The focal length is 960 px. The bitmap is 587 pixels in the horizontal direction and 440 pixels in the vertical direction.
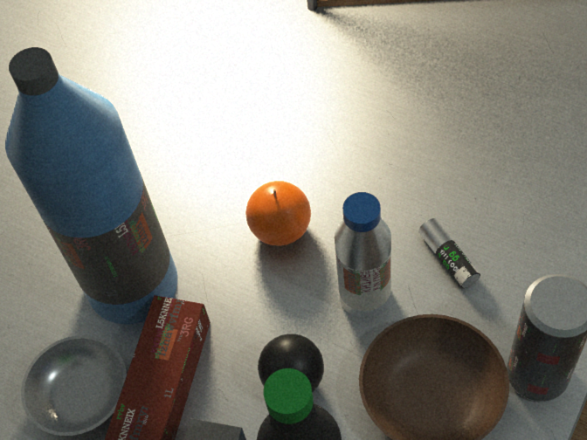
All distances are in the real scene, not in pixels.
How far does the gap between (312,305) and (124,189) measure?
0.230 m

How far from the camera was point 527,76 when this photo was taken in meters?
1.005

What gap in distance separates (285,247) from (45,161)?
0.975 ft

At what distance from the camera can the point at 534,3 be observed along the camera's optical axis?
41.73 inches

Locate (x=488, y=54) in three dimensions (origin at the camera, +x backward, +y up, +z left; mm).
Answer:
(-1026, 177, -208)

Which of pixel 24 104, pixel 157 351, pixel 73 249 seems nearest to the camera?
pixel 24 104

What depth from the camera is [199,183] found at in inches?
38.03

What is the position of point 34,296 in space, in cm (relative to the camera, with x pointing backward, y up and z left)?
(-91.1, -7.3, 24.7)

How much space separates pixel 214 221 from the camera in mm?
940

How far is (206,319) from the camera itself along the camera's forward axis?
0.865 metres

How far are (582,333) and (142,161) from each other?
19.05 inches

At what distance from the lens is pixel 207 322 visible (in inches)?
34.24

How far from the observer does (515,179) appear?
93.8cm

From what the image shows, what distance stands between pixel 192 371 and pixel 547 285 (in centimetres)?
31.7

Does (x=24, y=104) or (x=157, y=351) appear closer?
(x=24, y=104)

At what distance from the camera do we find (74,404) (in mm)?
844

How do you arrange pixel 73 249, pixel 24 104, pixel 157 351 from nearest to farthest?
pixel 24 104
pixel 73 249
pixel 157 351

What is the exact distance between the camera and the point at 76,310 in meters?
0.899

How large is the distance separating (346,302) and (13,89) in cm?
46.2

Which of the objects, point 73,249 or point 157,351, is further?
point 157,351

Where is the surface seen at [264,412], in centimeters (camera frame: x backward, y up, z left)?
(-83.0, -16.7, 2.5)

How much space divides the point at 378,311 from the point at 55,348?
0.292m
